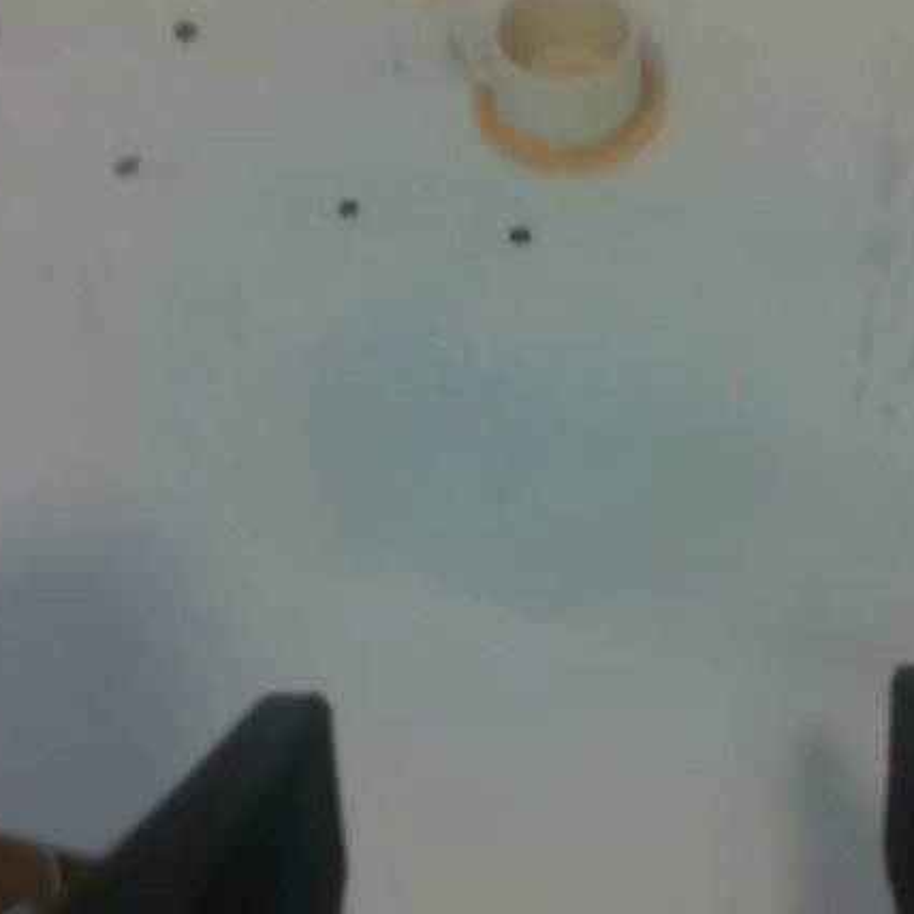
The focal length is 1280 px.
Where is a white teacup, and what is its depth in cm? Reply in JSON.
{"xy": [560, 54], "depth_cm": 49.1}
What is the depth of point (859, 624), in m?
0.387
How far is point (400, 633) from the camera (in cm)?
39.1
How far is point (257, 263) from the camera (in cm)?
46.7
